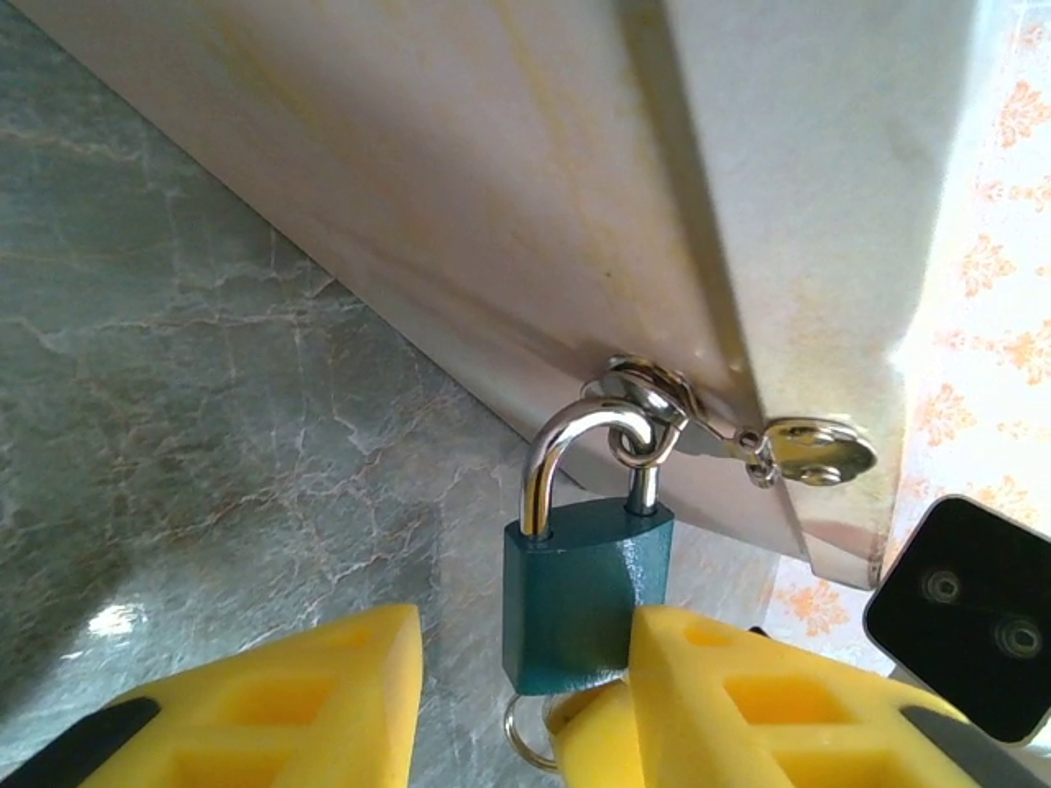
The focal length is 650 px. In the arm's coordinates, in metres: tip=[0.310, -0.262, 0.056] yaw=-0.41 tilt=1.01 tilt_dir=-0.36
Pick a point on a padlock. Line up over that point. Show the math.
Padlock: at (583, 593)
Going straight down, the gripper lands at: (525, 634)
Error right in the image ≈ 0.007 m
Error up in the image ≈ 0.005 m
Image right, in the arm's axes = (cos(yaw), sin(yaw)) = (cos(-0.41), sin(-0.41)) = (0.917, -0.399)
Image up, in the arm's axes = (-sin(yaw), cos(yaw)) = (0.399, 0.917)
Move = error right × image right + error up × image up = 0.007 × (0.917, -0.399) + 0.005 × (0.399, 0.917) = (0.008, 0.002) m
Target = tip + move = (0.310, -0.262) + (0.008, 0.002) = (0.318, -0.260) m
Length of the move = √(0.008² + 0.002²) = 0.008 m
Lined up before the move (within 0.02 m)? 0.008 < 0.02, so yes
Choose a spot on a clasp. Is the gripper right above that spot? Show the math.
Clasp: at (649, 403)
Going straight down, the gripper lands at: (525, 634)
Error right in the image ≈ 0.016 m
Error up in the image ≈ 0.033 m
Image right, in the arm's axes = (cos(yaw), sin(yaw)) = (cos(-0.41), sin(-0.41)) = (0.917, -0.399)
Image up, in the arm's axes = (-sin(yaw), cos(yaw)) = (0.399, 0.917)
Move = error right × image right + error up × image up = 0.016 × (0.917, -0.399) + 0.033 × (0.399, 0.917) = (0.028, 0.024) m
Target = tip + move = (0.310, -0.262) + (0.028, 0.024) = (0.338, -0.238) m
Length of the move = √(0.028² + 0.024²) = 0.037 m
Lined up (within 0.02 m)? 0.037 ≥ 0.02, so no
